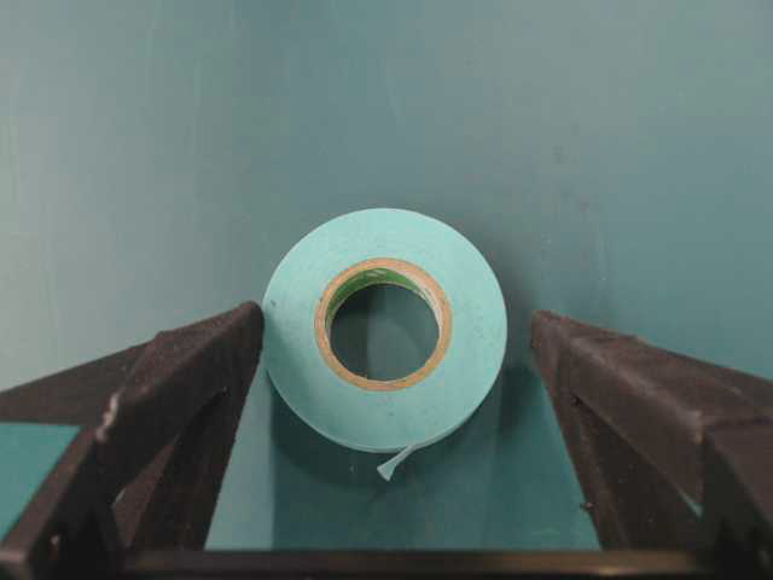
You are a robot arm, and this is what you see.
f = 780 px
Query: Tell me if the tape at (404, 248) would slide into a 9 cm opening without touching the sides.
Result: Yes.
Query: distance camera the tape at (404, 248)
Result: About 17.5 cm.
